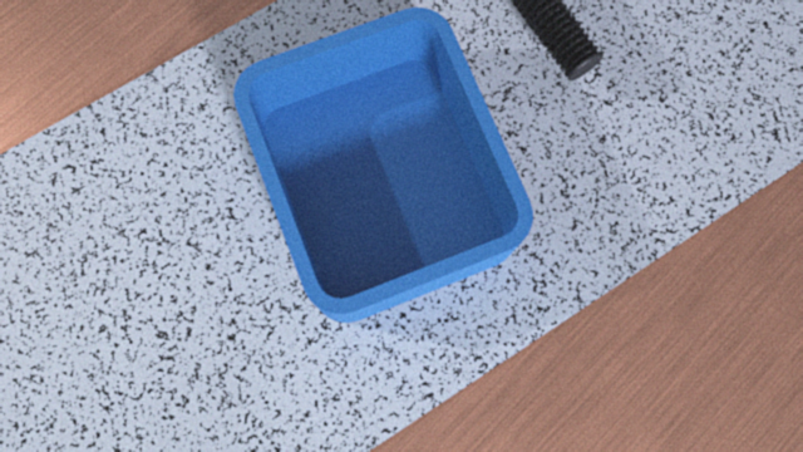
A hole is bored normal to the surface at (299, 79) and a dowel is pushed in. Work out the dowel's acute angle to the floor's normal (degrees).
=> 90°
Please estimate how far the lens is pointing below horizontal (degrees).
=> 77°
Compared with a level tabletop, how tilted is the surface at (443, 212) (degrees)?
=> 0°
